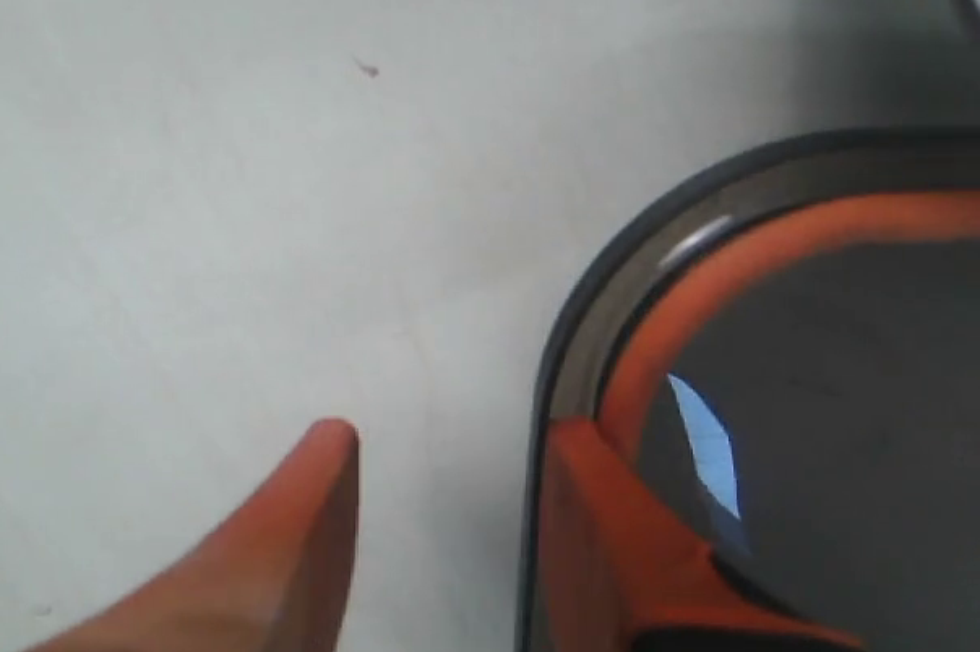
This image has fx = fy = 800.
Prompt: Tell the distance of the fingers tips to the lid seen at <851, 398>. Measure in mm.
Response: About 83 mm from the lid seen at <851, 398>.

